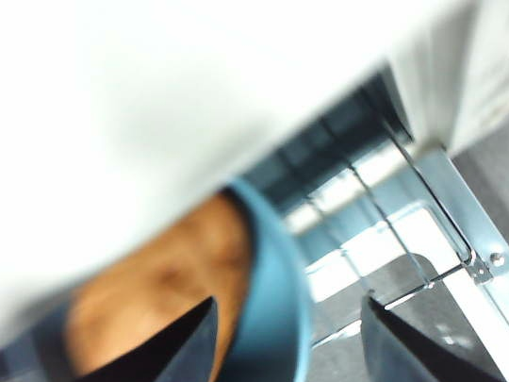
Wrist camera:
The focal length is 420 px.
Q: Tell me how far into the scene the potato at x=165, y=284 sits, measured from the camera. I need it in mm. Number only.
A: 177
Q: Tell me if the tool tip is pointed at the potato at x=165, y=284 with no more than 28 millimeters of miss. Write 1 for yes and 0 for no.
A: 0
